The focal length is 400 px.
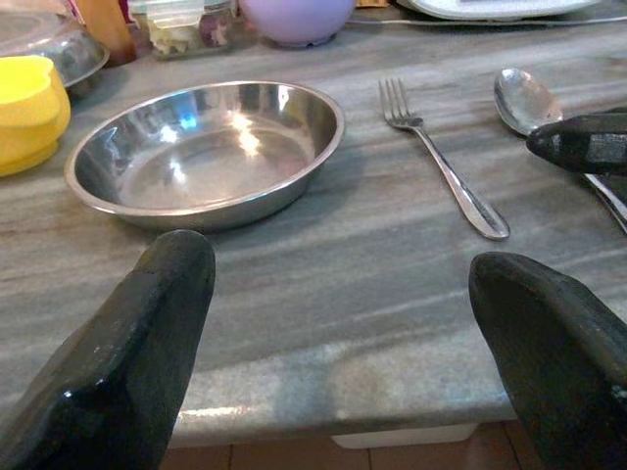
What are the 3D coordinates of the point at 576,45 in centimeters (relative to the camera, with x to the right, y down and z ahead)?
(26.0, -18.7, 39.4)

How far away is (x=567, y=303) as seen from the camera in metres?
0.070

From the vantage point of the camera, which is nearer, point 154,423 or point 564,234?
point 154,423

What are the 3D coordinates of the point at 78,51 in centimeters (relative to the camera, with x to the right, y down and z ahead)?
(-22.6, -17.4, 37.8)

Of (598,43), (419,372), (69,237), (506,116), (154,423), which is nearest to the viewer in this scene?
(154,423)

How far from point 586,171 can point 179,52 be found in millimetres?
423

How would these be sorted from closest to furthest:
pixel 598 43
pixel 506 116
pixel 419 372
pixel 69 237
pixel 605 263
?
pixel 419 372
pixel 605 263
pixel 69 237
pixel 506 116
pixel 598 43

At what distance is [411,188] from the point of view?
236mm

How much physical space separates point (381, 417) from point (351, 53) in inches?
15.34

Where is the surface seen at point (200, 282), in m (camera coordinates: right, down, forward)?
(-0.026, 0.011, 0.089)

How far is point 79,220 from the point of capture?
240 millimetres

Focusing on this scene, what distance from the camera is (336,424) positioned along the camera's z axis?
0.465 feet

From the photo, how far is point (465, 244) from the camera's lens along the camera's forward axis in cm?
19.9

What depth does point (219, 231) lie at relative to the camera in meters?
0.213

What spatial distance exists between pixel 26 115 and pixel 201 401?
0.223m

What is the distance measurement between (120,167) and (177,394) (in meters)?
0.214

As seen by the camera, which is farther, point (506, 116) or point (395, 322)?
point (506, 116)

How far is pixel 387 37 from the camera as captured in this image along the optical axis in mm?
460

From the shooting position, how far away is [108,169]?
24.7 centimetres

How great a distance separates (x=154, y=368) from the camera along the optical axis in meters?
0.066

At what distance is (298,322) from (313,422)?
0.042 m

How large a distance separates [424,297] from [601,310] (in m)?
0.109
